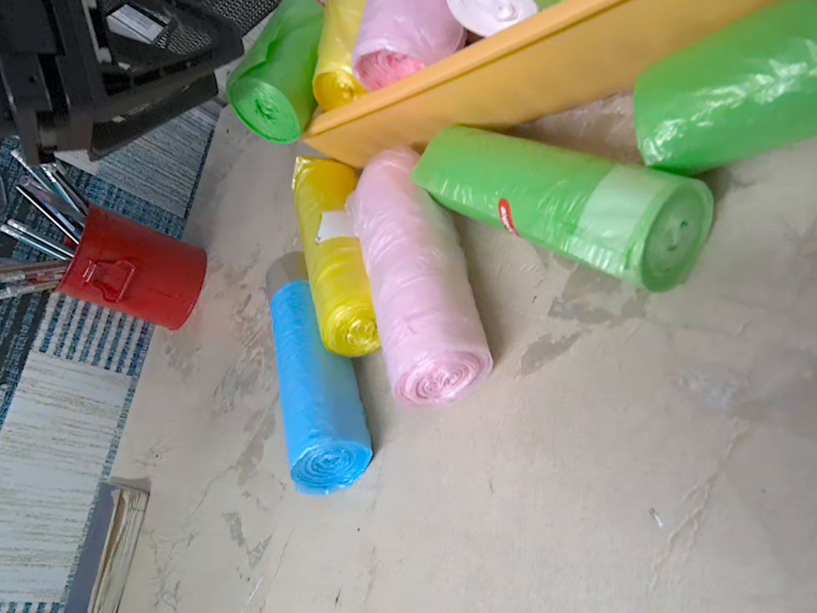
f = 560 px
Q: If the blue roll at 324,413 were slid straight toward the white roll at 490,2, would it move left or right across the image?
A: right
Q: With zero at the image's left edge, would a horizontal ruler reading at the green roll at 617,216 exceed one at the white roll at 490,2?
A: yes
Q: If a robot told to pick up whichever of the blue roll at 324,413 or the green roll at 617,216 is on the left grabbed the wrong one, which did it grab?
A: the green roll
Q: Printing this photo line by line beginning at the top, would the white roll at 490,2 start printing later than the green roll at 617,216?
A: no
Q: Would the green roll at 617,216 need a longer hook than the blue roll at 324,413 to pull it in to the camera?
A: no
